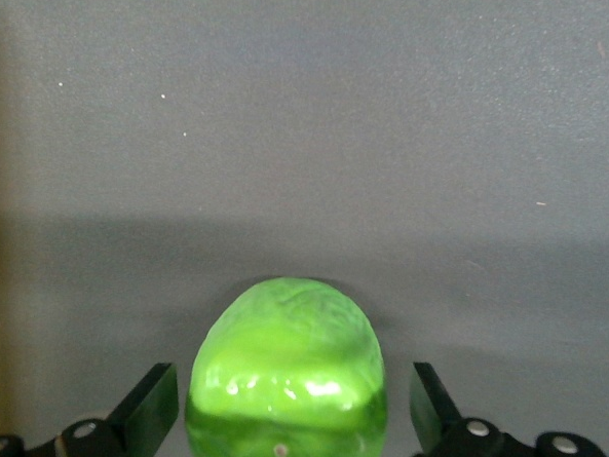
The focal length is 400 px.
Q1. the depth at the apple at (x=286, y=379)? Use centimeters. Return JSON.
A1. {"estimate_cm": 11.7}

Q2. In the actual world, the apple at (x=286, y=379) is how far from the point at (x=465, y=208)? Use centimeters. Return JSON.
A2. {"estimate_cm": 10.6}

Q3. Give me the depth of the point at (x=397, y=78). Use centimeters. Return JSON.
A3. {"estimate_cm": 16.2}

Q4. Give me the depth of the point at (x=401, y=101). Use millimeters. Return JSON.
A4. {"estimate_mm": 163}

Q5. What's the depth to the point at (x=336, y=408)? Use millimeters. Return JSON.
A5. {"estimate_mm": 117}

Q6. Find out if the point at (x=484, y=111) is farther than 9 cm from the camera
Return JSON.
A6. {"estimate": true}

